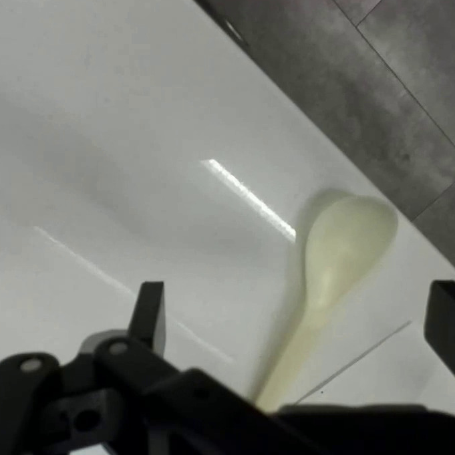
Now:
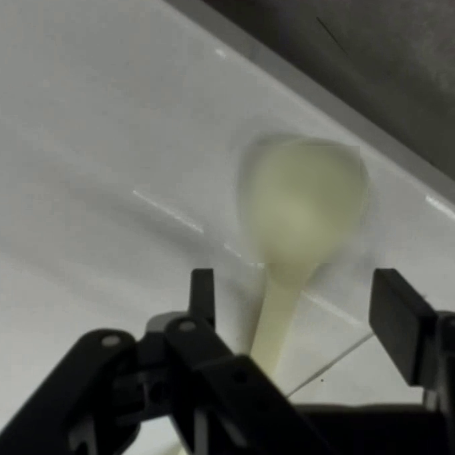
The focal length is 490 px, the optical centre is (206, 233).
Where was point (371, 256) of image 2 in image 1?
[389, 281]
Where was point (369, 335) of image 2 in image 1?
[373, 348]
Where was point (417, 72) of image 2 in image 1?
hidden
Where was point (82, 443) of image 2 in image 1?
on the gripper
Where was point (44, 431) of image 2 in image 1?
on the gripper
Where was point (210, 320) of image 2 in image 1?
on the gripper
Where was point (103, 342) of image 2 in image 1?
on the gripper
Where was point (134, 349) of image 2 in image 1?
on the gripper
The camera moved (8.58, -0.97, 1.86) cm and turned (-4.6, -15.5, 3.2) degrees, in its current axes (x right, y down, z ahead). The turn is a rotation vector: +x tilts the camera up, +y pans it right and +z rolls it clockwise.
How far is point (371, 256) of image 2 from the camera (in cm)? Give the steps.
Match in image 1: (389, 281)
Lens distortion: small
Without the rotation = (389, 281) rotated by (4.6, 15.5, -3.2) degrees = (562, 230)
Disparity in x = 562 − 371 = 191 px
Pixels from centre = 562 − 206 = 356 px
Depth = (focal length × move right − pixels from centre × move ahead) ÷ disparity = (490 × 8.58 − 356 × 1.86) ÷ 191 = (4204.2 − 662.16) ÷ 191 = 3542.04 ÷ 191 = 18.5 cm
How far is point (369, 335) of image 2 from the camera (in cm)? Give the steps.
Match in image 1: (373, 348)
Lens distortion: small
Without the rotation = (373, 348) rotated by (4.6, 15.5, -3.2) degrees = (542, 306)
Disparity in x = 542 − 369 = 173 px
Pixels from centre = 542 − 206 = 336 px
Depth = (focal length × move right − pixels from centre × move ahead) ÷ disparity = (490 × 8.58 − 336 × 1.86) ÷ 173 = (4204.2 − 624.96) ÷ 173 = 3579.24 ÷ 173 = 20.7 cm
